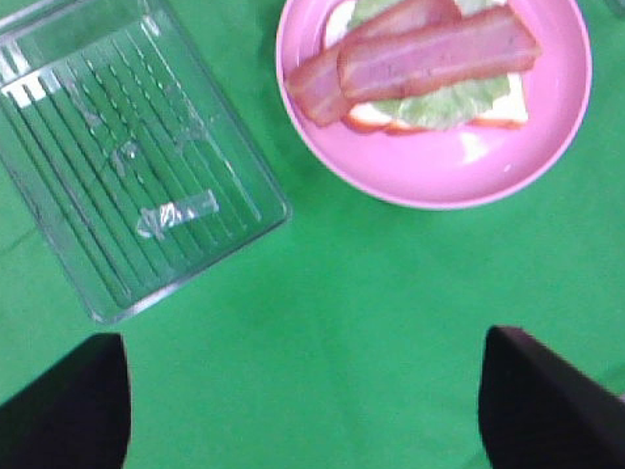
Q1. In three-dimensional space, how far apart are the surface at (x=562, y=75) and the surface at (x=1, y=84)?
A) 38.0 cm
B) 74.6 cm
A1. A

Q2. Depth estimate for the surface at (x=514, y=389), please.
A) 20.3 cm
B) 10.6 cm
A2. B

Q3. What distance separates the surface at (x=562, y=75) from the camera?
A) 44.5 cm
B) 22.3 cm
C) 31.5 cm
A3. A

